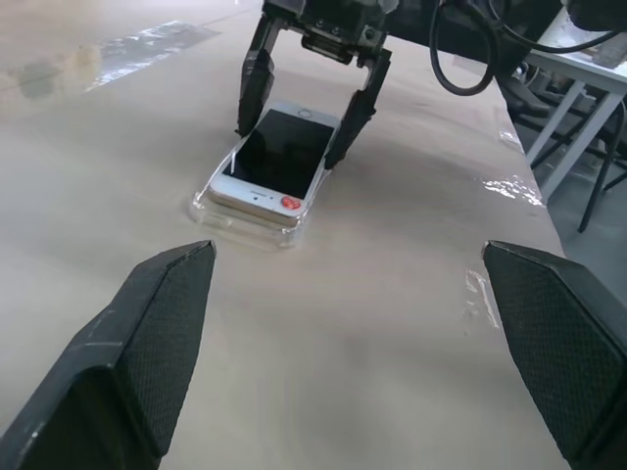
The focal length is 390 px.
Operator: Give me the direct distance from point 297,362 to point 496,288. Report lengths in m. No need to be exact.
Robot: About 0.07 metres.
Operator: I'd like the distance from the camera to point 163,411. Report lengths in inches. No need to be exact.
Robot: It's roughly 3 inches from the lens.
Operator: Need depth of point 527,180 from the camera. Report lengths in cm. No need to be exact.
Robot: That's 31 centimetres.
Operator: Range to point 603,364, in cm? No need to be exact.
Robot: Its depth is about 6 centimetres.
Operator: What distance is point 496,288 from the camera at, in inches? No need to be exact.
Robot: Depth: 4 inches.
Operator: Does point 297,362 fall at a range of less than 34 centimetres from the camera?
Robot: Yep
